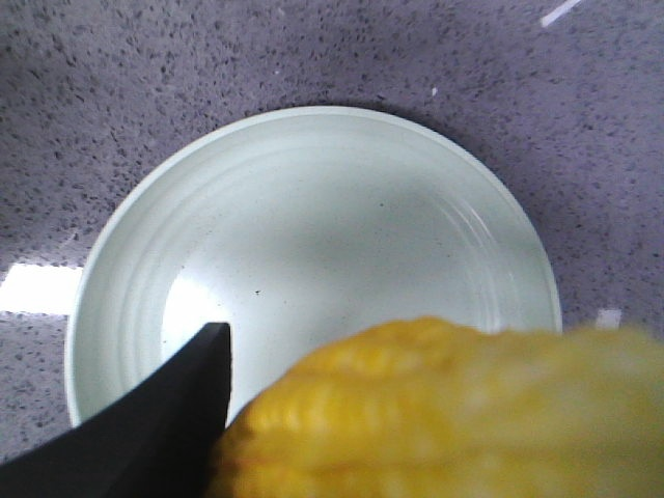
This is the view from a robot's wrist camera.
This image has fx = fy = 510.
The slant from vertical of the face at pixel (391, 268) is 85°.
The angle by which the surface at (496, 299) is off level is 30°.
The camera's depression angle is 78°.
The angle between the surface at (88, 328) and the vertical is 46°.
